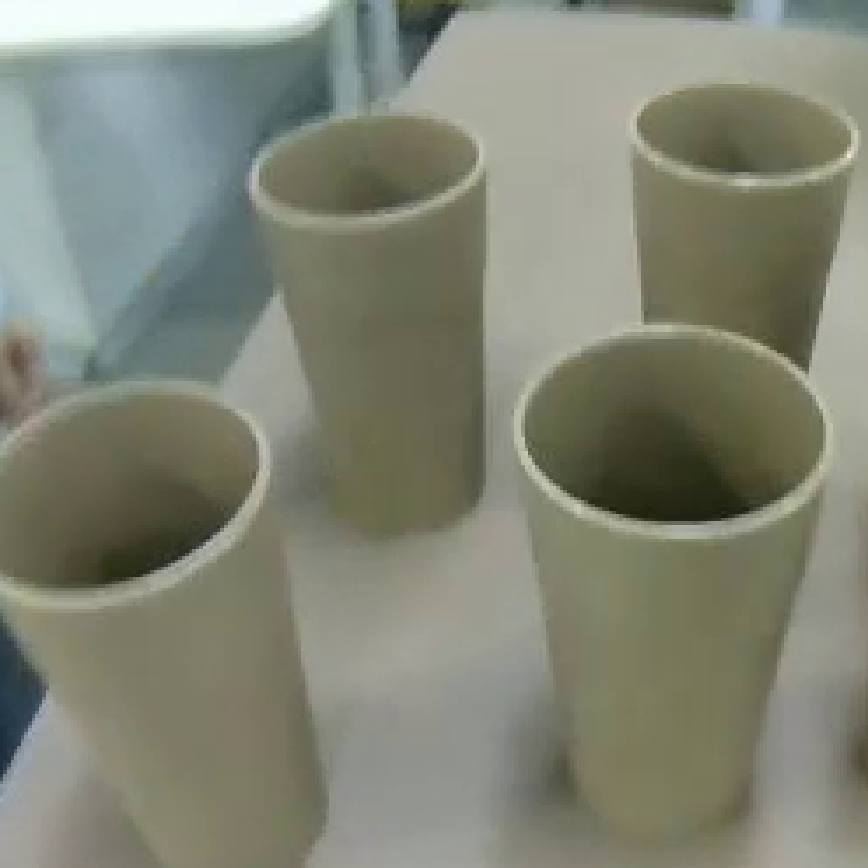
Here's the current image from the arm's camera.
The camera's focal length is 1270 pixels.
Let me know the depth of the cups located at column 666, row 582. 32.1 cm
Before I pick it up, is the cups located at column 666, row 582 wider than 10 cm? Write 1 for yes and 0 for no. 0
